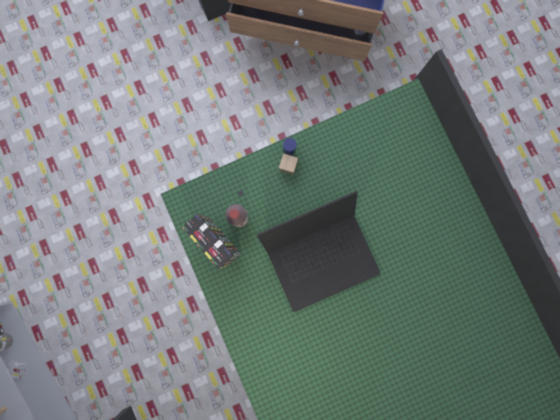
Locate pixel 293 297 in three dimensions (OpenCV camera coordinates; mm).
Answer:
(46, 298, 1361)

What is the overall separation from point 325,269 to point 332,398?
432mm

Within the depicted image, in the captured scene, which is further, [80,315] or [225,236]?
[80,315]

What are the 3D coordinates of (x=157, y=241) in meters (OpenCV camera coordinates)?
(-0.684, 0.174, 2.225)

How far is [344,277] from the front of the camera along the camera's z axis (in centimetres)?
136.6

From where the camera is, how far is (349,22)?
177.1 centimetres

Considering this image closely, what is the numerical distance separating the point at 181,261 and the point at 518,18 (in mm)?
2406

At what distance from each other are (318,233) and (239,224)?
28.2cm

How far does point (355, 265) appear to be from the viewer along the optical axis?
1.369m

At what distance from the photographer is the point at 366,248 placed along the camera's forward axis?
137.4cm

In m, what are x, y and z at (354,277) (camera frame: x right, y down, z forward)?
(0.257, 0.233, 1.366)

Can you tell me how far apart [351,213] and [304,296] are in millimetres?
323

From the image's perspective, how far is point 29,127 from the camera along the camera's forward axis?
228.7 cm

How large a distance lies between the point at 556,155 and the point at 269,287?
75.67 inches

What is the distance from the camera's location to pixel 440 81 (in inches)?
51.63

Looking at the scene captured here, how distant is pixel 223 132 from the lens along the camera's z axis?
2278 mm

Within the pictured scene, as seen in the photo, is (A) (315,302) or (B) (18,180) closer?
(A) (315,302)

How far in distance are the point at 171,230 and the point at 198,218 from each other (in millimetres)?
1114

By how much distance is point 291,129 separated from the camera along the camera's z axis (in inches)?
89.68

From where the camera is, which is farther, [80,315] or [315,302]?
[80,315]

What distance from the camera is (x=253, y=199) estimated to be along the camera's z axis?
140.3 cm
